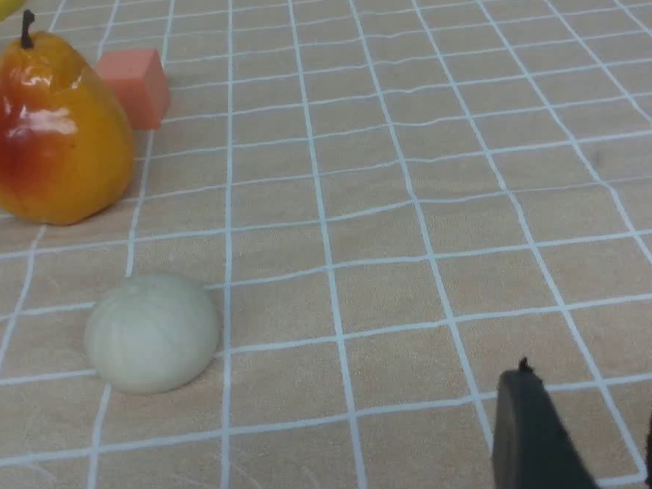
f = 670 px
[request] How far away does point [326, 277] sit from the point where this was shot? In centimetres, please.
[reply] 31.0 cm.
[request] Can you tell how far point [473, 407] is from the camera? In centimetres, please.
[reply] 25.2 cm.
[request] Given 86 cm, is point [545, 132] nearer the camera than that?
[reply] Yes.
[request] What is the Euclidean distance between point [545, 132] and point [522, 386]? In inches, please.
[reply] 12.2 in.
